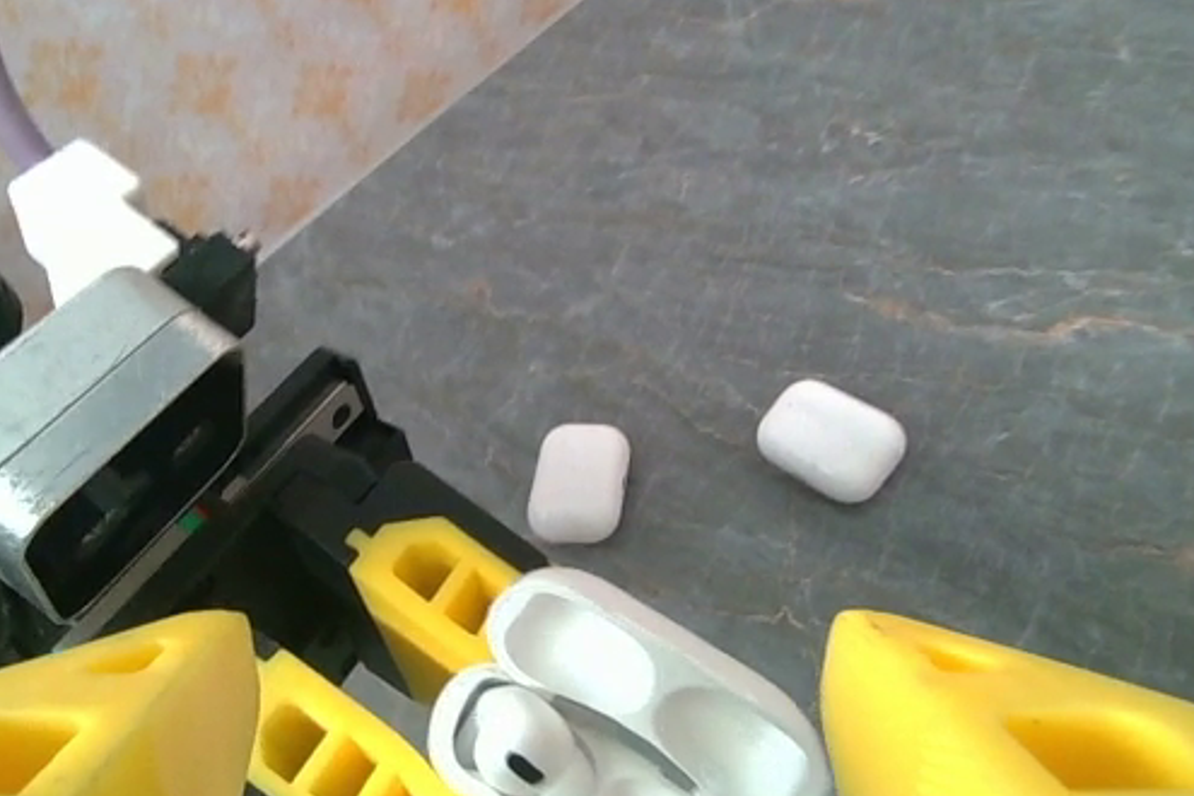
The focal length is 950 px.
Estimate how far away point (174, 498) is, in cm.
15.5
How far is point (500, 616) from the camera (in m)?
0.159
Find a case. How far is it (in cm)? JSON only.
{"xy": [570, 638], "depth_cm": 15.8}
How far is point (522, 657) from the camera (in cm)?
15.8
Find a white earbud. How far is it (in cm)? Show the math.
Location: (529, 758)
Opposite edges: (472, 718), (594, 785)
Span in the image = sqrt((594 - 472)^2 + (785 - 718)^2) = 139 px
Real span ≈ 2.2 cm
Distance = focal length * real span / span in the image = 950 * 2.2 / 139 = 15.0 cm
